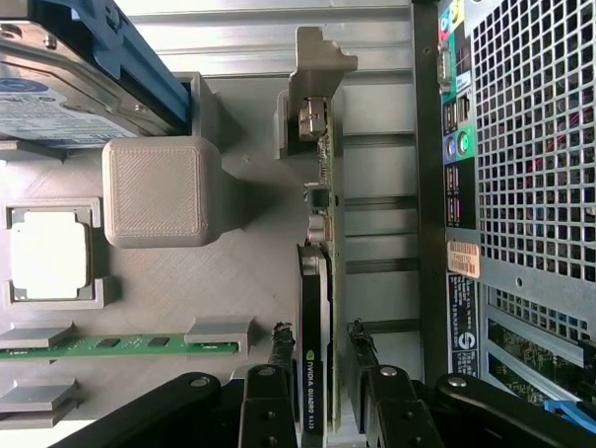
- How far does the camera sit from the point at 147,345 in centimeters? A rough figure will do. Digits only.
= 22
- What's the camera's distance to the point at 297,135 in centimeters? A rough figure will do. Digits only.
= 21
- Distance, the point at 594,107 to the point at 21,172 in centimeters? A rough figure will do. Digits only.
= 28
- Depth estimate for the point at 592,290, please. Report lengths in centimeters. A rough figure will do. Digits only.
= 12
